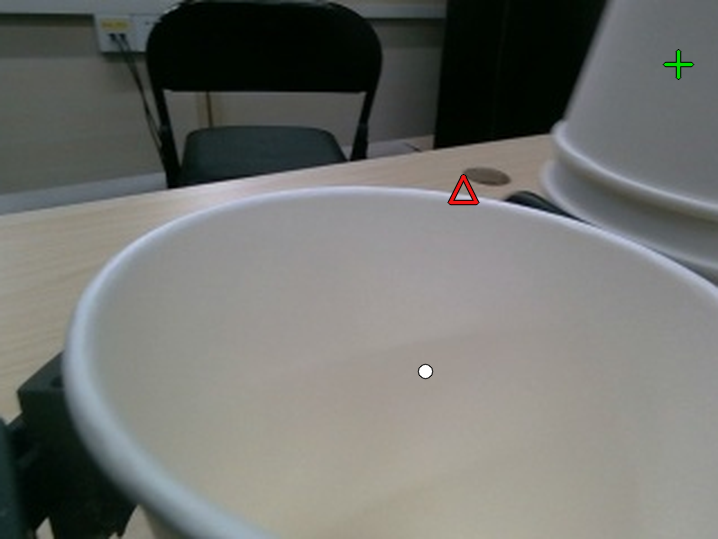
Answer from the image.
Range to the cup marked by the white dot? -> 106mm
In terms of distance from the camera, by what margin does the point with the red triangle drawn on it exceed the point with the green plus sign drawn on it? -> 360mm
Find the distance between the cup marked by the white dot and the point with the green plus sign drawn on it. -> 89mm
